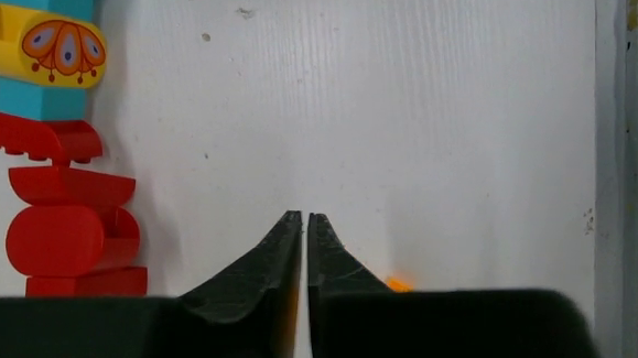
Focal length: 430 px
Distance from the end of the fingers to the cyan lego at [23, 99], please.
182 millimeters

